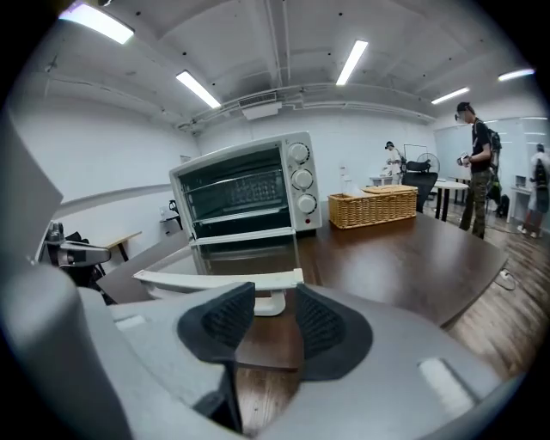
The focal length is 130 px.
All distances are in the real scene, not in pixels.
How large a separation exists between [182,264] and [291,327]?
1.068 ft

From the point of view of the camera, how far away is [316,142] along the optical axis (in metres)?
3.161

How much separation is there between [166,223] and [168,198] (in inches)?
22.57

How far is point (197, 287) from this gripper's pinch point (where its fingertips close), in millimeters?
94

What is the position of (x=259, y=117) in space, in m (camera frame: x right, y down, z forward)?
(-0.452, -2.865, 3.035)

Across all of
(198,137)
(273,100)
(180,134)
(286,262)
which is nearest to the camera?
(286,262)

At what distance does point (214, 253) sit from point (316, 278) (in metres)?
0.285

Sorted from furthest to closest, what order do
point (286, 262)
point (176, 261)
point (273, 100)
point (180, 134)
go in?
point (180, 134) > point (273, 100) > point (176, 261) > point (286, 262)

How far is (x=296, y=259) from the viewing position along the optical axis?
26.0 centimetres

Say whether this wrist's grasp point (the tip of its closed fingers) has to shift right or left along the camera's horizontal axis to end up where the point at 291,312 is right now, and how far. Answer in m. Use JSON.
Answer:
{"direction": "right", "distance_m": 0.027}

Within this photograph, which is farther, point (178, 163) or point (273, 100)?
point (178, 163)

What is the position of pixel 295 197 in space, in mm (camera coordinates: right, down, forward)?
(47, -57, 315)

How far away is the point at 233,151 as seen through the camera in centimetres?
29.4

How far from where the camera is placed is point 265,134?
325.9cm

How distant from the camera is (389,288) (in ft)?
0.444

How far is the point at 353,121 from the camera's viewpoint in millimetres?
2833

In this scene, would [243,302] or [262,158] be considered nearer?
[243,302]

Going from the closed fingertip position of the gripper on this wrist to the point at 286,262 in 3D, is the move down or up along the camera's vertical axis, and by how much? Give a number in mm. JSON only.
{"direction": "down", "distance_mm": 33}

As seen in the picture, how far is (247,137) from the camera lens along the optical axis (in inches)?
131.33

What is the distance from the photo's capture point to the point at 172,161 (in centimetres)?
254.4

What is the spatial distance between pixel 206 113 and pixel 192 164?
3.827 metres

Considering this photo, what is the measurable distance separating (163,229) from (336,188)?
446.9 cm

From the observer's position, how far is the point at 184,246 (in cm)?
43.6

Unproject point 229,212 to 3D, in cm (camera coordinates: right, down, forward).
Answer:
(-20.3, -3.3, 53.8)

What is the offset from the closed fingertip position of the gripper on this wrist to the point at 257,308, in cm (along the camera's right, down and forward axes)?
(-1.6, 5.5, 3.5)

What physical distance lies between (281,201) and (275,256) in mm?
291

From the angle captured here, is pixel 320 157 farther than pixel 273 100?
Yes
